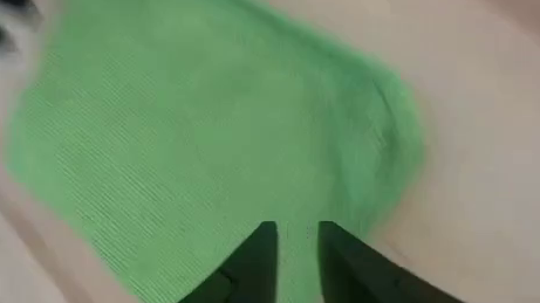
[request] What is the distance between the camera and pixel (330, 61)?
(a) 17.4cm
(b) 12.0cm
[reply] (a)
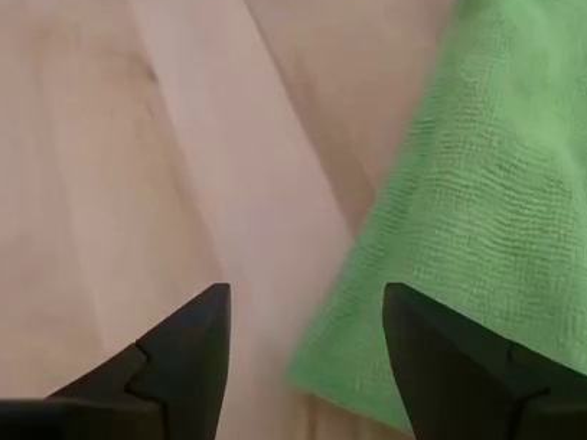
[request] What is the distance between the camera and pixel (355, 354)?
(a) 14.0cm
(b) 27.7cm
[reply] (a)
